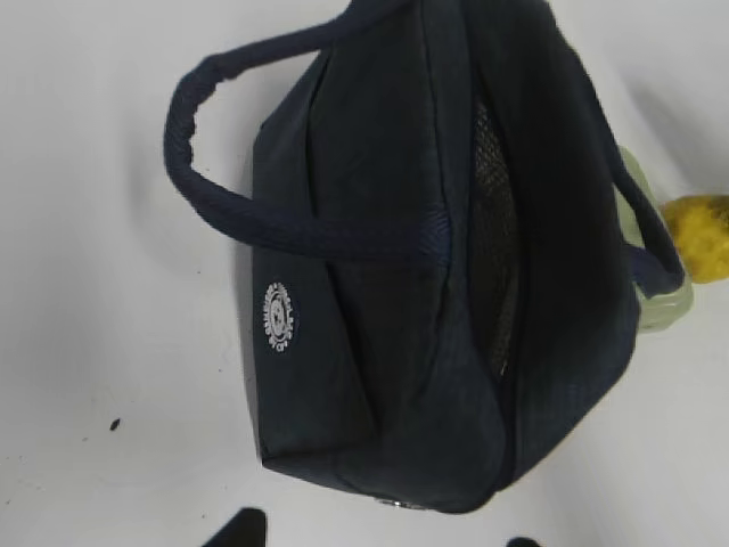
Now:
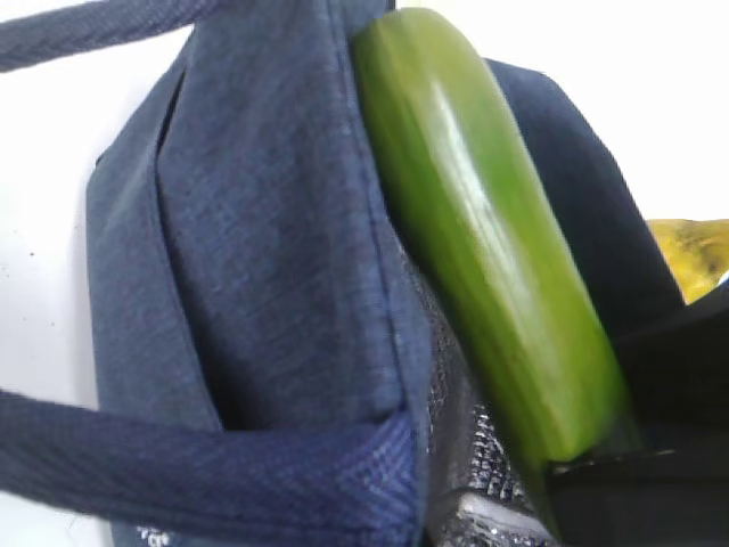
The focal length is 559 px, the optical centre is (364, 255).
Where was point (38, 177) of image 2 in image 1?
[178, 74]
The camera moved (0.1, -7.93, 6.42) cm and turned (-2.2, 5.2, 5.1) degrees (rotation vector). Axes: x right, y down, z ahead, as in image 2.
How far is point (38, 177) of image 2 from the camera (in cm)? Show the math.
In image 1: (178, 74)
Lens distortion: small
With the camera's turn undone = (178, 74) rotated by (2.2, -5.2, -5.1) degrees = (99, 63)
Disparity in y = 63 - 177 = -114 px
Pixels from centre = 63 - 255 = -192 px
Depth = (focal length · move down - pixels from centre · move ahead) / disparity = (559 · (-7.93) - (-192) · 6.42) / (-114) = (-4432.87 - (-1232.64)) / (-114) = -3200.23 / (-114) = 28.1 cm
